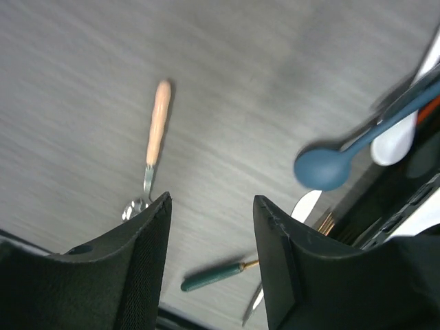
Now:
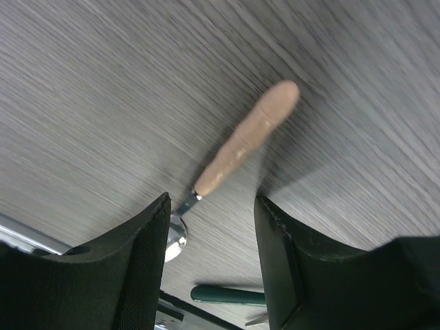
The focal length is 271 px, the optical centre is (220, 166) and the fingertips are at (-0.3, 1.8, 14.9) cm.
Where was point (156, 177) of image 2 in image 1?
[123, 166]
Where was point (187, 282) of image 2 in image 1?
[173, 278]
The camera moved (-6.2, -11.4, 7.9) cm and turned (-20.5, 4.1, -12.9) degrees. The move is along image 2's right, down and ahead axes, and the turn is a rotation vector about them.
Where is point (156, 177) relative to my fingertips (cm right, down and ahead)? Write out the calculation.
Same point in image 1: (123, 166)
Lens distortion: small
Without the rotation = (123, 166) rotated by (20.5, -4.1, 12.9) degrees = (106, 36)
Disparity in y = 36 - 177 = -141 px
Pixels from centre = 36 - 166 = -130 px
Depth = (focal length · move down - pixels from centre · move ahead) / disparity = (271 · (-11.4) - (-130) · 7.9) / (-141) = (-3089.4 - (-1027)) / (-141) = -2062.4 / (-141) = 14.6 cm
Right of the camera = (x - centre x) · depth / focal length = (156 - 220) · 14.6 / 271 = -3.4 cm
Down from the camera = (y - centre y) · depth / focal length = (177 - 166) · 14.6 / 271 = 0.6 cm
From the fingertips = (right, down, depth) - fingertips = (-3.4, 0.6, 14.6) - (-0.3, 1.8, 14.9) = (-3.1, -1.2, -0.3) cm
Between the fingers? maybe
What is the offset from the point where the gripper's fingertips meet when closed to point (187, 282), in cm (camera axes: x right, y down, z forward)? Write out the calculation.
Same point in image 1: (173, 278)
Lens distortion: small
Without the rotation = (173, 278) rotated by (20.5, -4.1, 12.9) degrees = (145, 163)
Disparity in y = 163 - 282 = -119 px
Pixels from centre = 163 - 166 = -3 px
Depth = (focal length · move down - pixels from centre · move ahead) / disparity = (271 · (-11.4) - (-3) · 7.9) / (-119) = (-3089.4 - (-23.7)) / (-119) = -3065.7 / (-119) = 25.8 cm
Right of the camera = (x - centre x) · depth / focal length = (187 - 220) · 25.8 / 271 = -3.1 cm
Down from the camera = (y - centre y) · depth / focal length = (282 - 166) · 25.8 / 271 = 11.0 cm
From the fingertips = (right, down, depth) - fingertips = (-3.1, 11.0, 25.8) - (-0.3, 1.8, 14.9) = (-2.8, 9.2, 10.9) cm
Between the fingers? no
